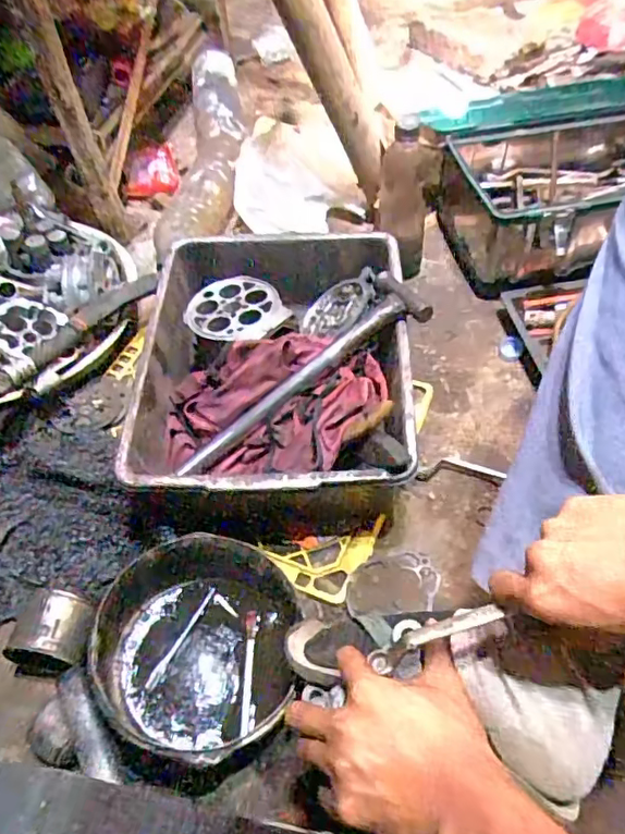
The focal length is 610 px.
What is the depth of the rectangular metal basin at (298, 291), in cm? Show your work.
Edges: (119, 441), (417, 441)
Real size across the line of sight: about 36.5 cm
Apparent size = 417 - 119 = 298 px
Distance = focal length * real size / apparent size = 610 * 36.5 / 298 = 74.7 cm
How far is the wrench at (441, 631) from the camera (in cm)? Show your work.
Edges: (371, 666), (496, 605)
Real size across the line of sight: about 9.6 cm
Apparent size = sqrt((496 - 371)^2 + (666 - 605)^2) = 139 px
Distance = focal length * real size / apparent size = 610 * 9.6 / 139 = 42.1 cm
